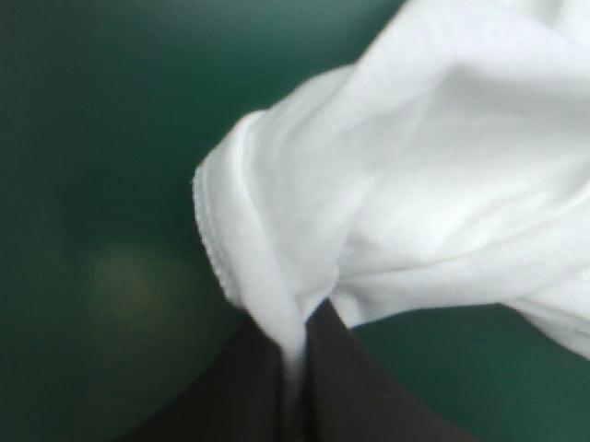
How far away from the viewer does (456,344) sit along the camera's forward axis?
0.441ft

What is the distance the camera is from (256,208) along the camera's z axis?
0.371ft

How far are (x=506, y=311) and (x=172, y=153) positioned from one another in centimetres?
10.2

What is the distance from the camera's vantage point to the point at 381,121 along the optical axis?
11.3 centimetres

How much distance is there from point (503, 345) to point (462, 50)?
0.281ft

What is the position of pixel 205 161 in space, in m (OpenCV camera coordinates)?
(-0.021, -0.009, 0.114)

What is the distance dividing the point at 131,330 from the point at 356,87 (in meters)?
0.09

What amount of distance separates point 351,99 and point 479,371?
0.298ft

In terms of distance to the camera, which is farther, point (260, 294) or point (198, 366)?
point (198, 366)

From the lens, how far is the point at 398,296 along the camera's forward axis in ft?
0.40

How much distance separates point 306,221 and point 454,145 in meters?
0.04

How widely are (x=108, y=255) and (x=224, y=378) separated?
0.06 metres

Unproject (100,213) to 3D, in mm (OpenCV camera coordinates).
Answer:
(-49, 4, 118)

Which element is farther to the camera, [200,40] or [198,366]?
[198,366]

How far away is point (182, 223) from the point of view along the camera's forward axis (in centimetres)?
11.9

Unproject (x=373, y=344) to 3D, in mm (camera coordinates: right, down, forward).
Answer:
(24, 43, 133)

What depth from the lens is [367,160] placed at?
4.52 inches

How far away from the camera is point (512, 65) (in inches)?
4.27

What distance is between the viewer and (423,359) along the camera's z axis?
13.6 centimetres

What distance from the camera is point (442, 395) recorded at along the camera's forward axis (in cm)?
14.0
